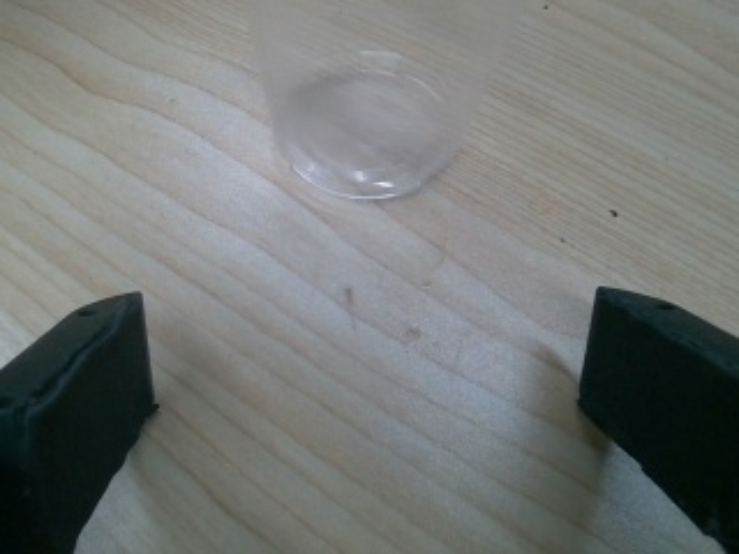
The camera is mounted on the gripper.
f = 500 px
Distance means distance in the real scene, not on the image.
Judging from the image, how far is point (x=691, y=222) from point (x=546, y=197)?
Around 3.4 centimetres.
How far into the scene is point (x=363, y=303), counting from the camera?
10.8 centimetres from the camera.
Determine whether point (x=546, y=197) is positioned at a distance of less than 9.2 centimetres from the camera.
no
